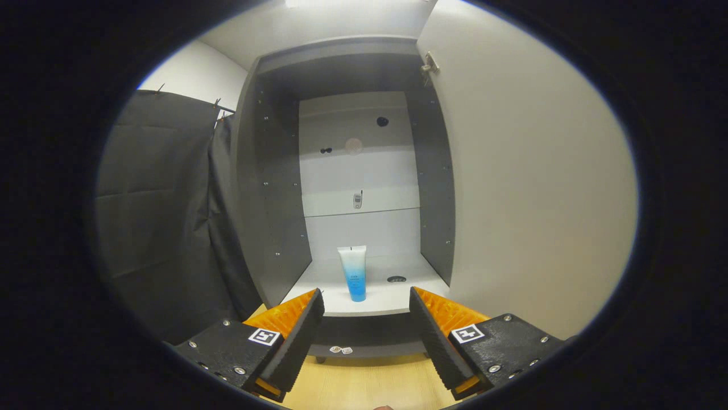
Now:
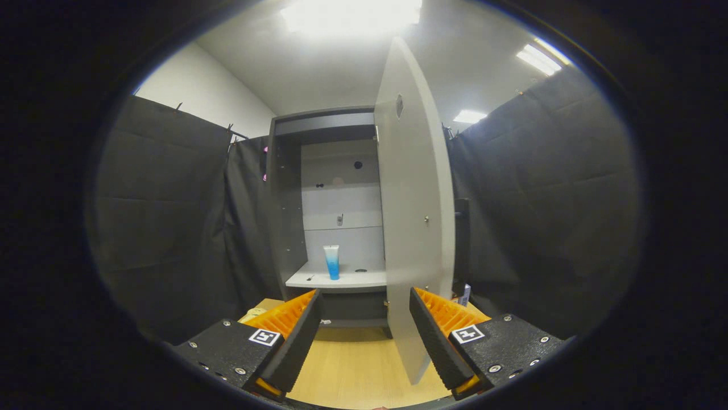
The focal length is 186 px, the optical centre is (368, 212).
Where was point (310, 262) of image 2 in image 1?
[315, 264]
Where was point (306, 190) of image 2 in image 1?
[306, 158]
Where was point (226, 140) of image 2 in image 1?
[213, 117]
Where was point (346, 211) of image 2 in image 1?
[367, 187]
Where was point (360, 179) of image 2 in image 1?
[387, 141]
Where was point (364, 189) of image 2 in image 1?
[393, 154]
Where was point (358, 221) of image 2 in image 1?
[385, 201]
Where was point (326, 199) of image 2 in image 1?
[336, 170]
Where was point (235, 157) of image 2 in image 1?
[222, 133]
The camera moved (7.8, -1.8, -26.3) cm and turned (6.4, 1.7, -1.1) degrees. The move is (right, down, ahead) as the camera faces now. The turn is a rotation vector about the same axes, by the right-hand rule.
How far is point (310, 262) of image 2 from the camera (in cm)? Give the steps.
Same point in image 1: (315, 264)
Lens distortion: too large to triangulate
Estimated depth: about 76.3 cm
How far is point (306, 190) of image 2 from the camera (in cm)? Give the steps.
Same point in image 1: (306, 158)
Lens distortion: too large to triangulate
Estimated depth: about 79.3 cm
